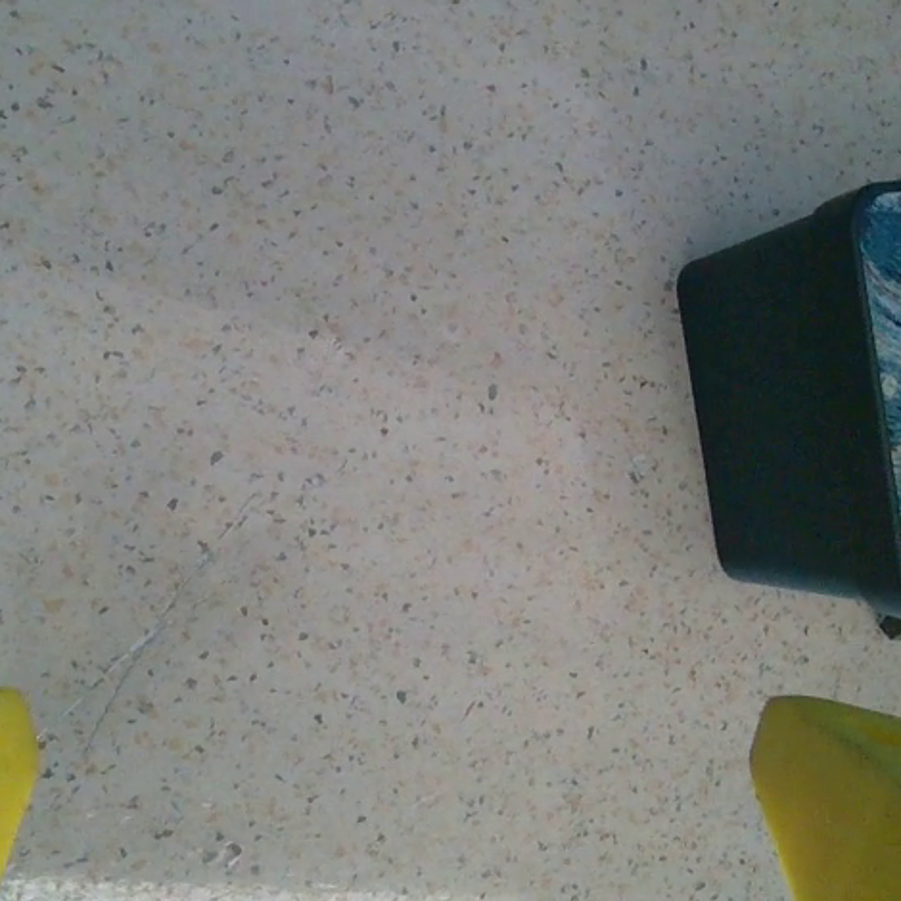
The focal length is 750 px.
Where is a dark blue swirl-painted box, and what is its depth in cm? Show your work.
Pixel: (836, 330)
Endpoints: (835, 200), (835, 593)
Size in the image = 593 - 200 = 393 px
True size ≈ 11.8 cm
Distance = focal length × true size / size in the image = 750 × 11.8 / 393 = 22.5 cm
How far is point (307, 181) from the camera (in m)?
0.237
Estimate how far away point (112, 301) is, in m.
0.218
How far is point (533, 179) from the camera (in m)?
0.263
